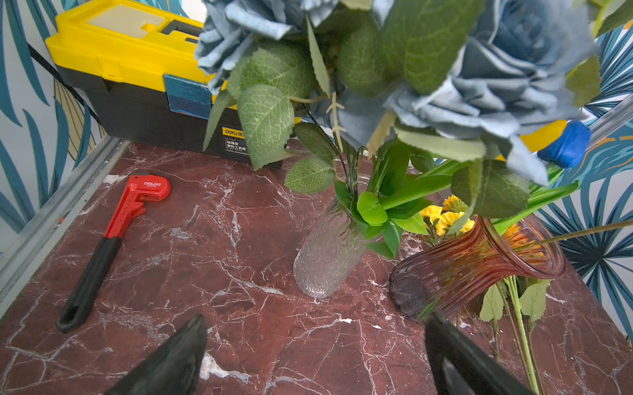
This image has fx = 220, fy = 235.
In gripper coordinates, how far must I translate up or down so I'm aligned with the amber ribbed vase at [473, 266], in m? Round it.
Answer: Down 0.11 meters
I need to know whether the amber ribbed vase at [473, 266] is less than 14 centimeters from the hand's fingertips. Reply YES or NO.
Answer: NO
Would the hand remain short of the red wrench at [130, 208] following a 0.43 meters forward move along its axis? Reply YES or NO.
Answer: NO
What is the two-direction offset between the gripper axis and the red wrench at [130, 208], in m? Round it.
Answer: Left 0.28 meters, down 0.08 meters
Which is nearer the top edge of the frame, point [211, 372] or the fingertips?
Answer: The fingertips
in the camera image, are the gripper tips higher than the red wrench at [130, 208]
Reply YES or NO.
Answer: NO
